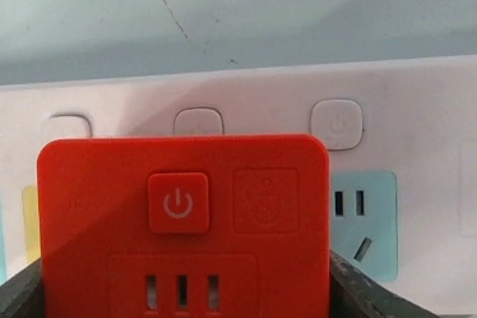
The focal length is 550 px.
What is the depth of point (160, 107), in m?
0.171
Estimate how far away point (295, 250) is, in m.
0.105
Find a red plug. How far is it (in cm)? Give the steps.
Pixel: (183, 219)
Endpoints: (44, 278), (328, 278)
Apparent span = 328 − 44 = 284 px
True span ≈ 5.8 cm
Depth = focal length × true span / apparent span = 550 × 5.8 / 284 = 11.2 cm
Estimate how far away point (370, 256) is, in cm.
16.7
